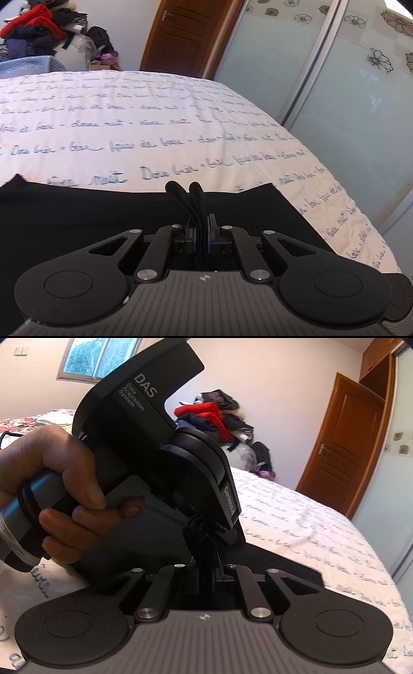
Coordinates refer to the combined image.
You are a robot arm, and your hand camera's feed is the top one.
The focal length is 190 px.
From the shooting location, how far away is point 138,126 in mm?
322

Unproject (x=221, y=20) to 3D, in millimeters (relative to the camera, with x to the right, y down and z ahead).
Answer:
(214, -2049, 1925)

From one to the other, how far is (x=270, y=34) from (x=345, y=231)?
1.19 m

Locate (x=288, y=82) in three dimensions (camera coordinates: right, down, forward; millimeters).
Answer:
(465, -518, 905)

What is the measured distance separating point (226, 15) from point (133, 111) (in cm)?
253.8

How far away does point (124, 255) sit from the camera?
71 millimetres

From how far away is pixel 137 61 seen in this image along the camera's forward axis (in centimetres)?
201.4

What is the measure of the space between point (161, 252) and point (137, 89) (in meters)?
0.48

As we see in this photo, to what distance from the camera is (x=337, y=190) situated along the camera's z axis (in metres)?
0.40

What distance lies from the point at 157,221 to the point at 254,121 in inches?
17.07

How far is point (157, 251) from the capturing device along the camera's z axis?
0.250 ft

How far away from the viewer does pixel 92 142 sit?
252 millimetres

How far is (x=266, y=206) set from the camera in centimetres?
25.2

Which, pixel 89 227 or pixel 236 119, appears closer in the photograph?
pixel 89 227

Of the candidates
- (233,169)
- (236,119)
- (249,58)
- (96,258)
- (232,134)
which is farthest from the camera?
(249,58)

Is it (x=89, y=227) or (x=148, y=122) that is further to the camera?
(x=148, y=122)

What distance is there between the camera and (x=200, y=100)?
51.0 cm
